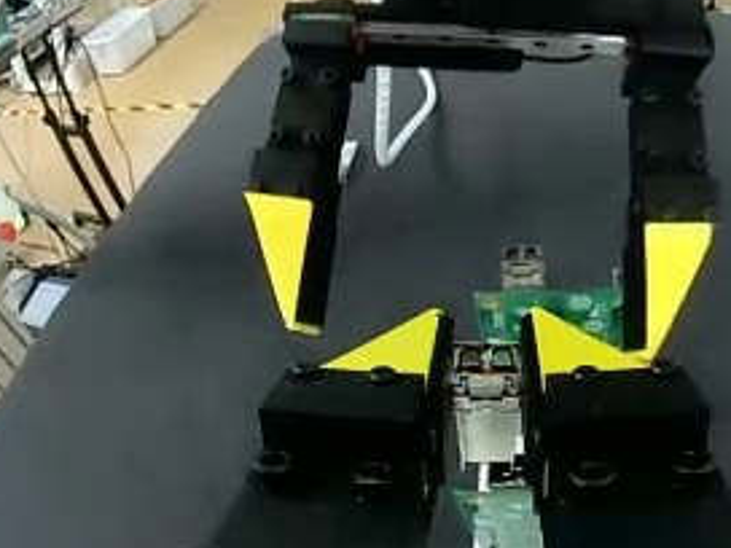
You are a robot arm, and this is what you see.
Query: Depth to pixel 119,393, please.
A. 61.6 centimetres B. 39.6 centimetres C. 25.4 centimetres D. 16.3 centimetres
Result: B. 39.6 centimetres
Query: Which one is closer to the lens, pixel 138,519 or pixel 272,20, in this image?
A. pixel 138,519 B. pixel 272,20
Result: A. pixel 138,519
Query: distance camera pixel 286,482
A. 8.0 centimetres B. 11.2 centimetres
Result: A. 8.0 centimetres
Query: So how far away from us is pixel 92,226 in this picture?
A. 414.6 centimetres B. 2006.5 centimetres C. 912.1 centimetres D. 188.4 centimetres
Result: D. 188.4 centimetres
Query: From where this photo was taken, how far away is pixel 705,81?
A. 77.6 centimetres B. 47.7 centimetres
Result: B. 47.7 centimetres
